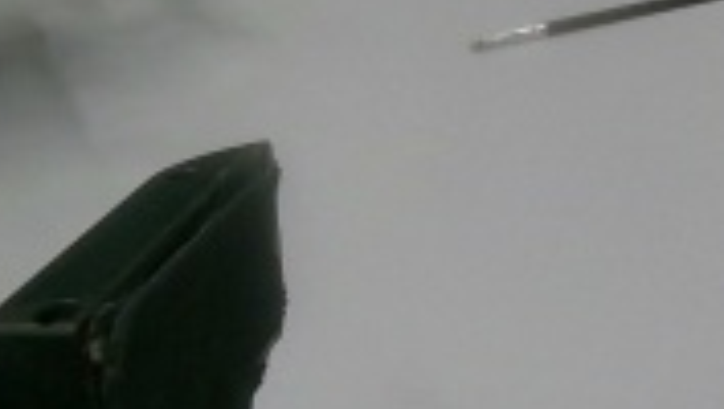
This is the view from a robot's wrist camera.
[INFO] sensor-to-surface at (382,149) distance: 14 in
[INFO] the surface at (63,18) vs the surface at (402,398) depth delta: 10 in
[INFO] depth of the surface at (447,288): 11 in
[INFO] sensor-to-surface at (627,296) distance: 10 in
[INFO] sensor-to-surface at (276,6) distance: 18 in
[INFO] the surface at (132,251) observed depth: 3 in
